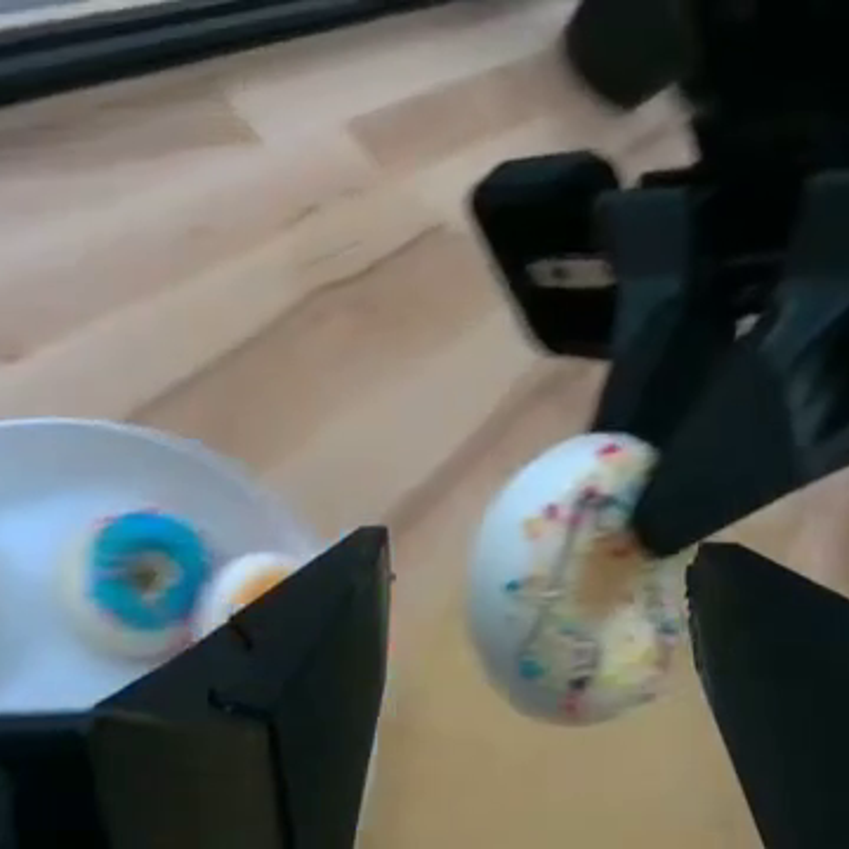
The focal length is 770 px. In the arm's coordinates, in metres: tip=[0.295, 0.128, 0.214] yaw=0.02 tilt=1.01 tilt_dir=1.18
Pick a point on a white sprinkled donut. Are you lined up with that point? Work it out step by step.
White sprinkled donut: pixel (571, 583)
Where the gripper would land if it went straight down: (515, 582)
Gap right in the image ≈ 0.009 m
Gap up in the image ≈ 0.001 m
Image right, in the arm's axes = (cos(yaw), sin(yaw)) = (cos(0.02), sin(0.02)) = (1.000, 0.020)
Image up, in the arm's axes = (-sin(yaw), cos(yaw)) = (-0.020, 1.000)
Move = gap right · image right + gap up · image up = 0.009 · (1.000, 0.020) + 0.001 · (-0.020, 1.000) = (0.009, 0.001) m
Target = tip + move = (0.295, 0.128) + (0.009, 0.001) = (0.304, 0.129) m
Distance to move = √(0.009² + 0.001²) = 0.009 m
Lined up (within 0.02 m)? 0.009 < 0.02, so yes
